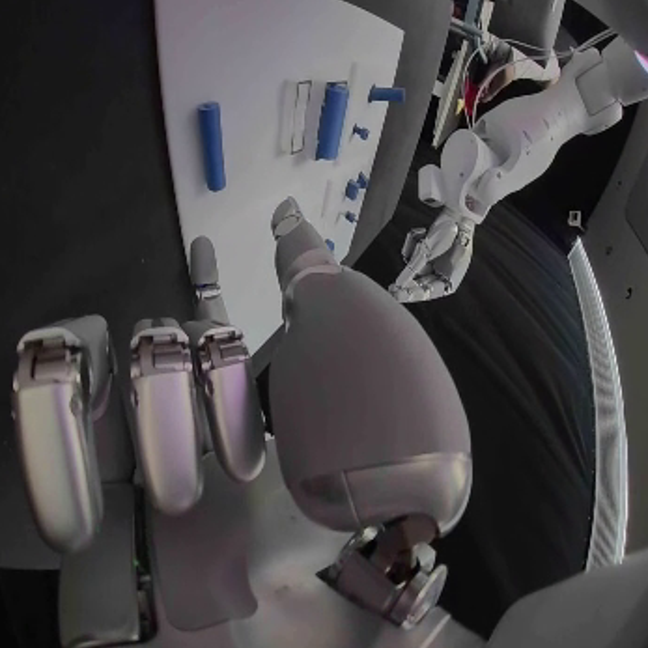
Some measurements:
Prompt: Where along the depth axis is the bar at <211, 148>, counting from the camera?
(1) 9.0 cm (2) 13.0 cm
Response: 2

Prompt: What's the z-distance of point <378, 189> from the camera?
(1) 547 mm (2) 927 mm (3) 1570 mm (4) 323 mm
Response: 1

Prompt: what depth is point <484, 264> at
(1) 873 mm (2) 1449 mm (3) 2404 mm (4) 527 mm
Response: 2

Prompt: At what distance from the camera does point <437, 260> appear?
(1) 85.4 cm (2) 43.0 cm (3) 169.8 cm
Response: 2

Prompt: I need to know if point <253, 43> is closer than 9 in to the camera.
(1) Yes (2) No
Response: 1

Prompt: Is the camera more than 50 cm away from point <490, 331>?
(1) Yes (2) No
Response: 1

